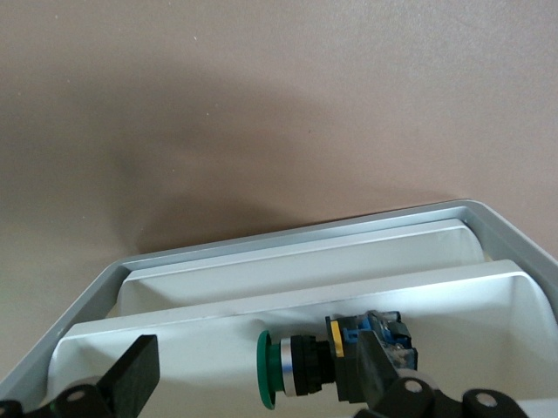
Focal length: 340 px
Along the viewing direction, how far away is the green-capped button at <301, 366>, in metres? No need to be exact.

about 0.16 m

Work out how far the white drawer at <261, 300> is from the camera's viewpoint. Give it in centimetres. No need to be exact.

about 18 cm

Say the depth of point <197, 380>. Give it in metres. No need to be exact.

about 0.20 m

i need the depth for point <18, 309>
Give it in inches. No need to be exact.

about 13 in

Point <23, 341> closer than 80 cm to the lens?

yes

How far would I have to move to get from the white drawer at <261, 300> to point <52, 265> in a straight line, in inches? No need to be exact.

about 9 in

